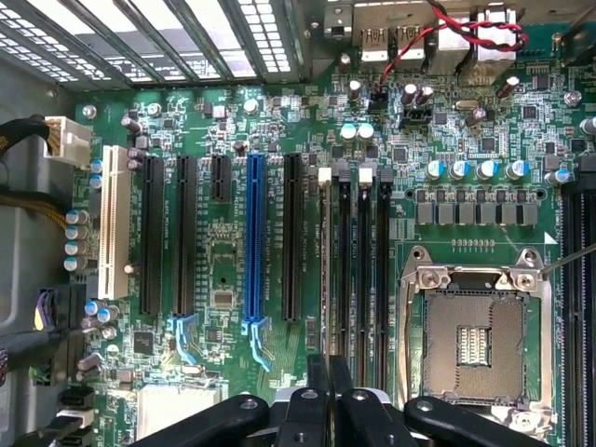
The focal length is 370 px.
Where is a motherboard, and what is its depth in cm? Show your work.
Location: (259, 228)
Edge pixels: (67, 252), (561, 251)
Size in the image = sqrt((561 - 67)**2 + (252 - 251)**2) = 494 px
Physical size ~ 27.0 cm
Depth = focal length * physical size / size in the image = 370 * 27.0 / 494 = 20.2 cm
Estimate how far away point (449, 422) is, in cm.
8.6
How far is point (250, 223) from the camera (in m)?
0.20
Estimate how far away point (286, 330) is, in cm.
20.3
